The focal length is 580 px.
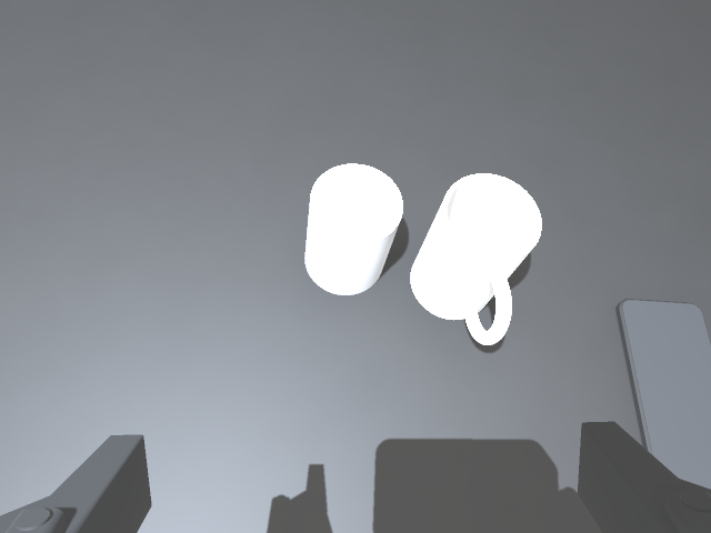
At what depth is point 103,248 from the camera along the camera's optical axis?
0.44m

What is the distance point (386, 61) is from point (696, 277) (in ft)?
1.11

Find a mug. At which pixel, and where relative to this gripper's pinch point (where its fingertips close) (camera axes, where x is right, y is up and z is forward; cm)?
[468,272], offset (7.2, 3.7, 25.9)

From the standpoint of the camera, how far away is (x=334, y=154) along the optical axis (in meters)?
0.50

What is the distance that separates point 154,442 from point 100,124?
0.27 metres

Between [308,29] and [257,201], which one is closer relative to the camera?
[257,201]

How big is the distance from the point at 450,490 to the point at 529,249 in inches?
6.72

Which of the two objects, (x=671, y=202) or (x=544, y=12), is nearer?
(x=671, y=202)

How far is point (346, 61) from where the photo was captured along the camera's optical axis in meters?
0.55

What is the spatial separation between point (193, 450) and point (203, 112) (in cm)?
28.6

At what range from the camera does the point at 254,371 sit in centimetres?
41.1

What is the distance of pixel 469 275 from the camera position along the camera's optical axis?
380 millimetres

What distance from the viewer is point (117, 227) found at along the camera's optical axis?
0.45 metres

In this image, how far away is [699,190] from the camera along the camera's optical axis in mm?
535

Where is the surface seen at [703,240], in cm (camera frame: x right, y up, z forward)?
(30.7, 2.3, 51.0)

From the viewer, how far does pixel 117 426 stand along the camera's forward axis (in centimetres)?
38.4

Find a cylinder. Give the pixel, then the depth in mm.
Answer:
(351, 228), 375 mm

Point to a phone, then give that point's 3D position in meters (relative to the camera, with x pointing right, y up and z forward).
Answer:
(670, 382), at (0.238, -0.088, 0.437)

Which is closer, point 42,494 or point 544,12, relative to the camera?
point 42,494

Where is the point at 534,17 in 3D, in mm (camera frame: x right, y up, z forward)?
(191, 265, 614)
